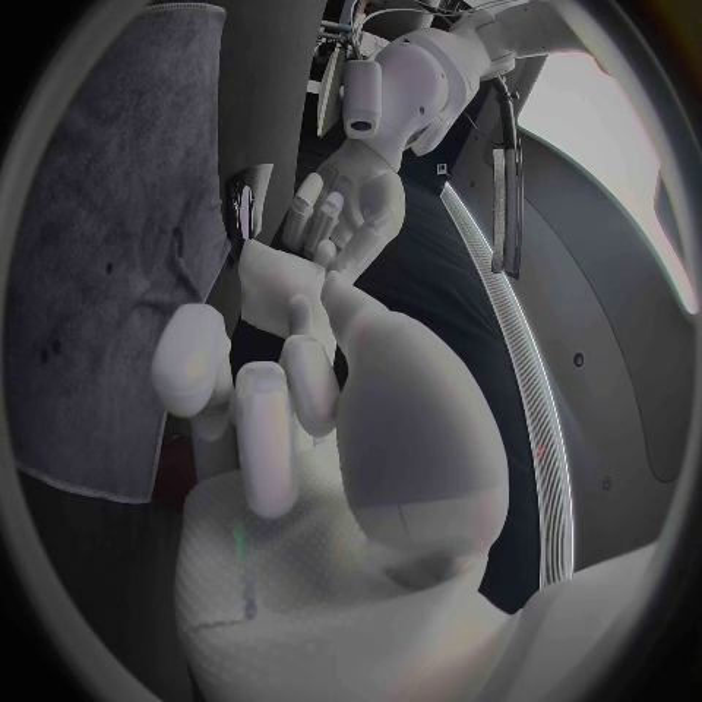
**Who is nearer to the camera, the spot at pixel (233,214) or the spot at pixel (512,376)?**
the spot at pixel (233,214)

**Distance, the spot at pixel (512,376) to the spot at pixel (443,326)?**
23.9 inches

**I'd like the distance from the camera to the spot at pixel (443,326).**
40.2 inches

**As seen in the photo, which lies farther from the camera: the spot at pixel (411,284) or the spot at pixel (278,144)?**
the spot at pixel (411,284)

**If you measured from the camera, would the spot at pixel (509,293) or the spot at pixel (202,293) be closer?**
the spot at pixel (202,293)

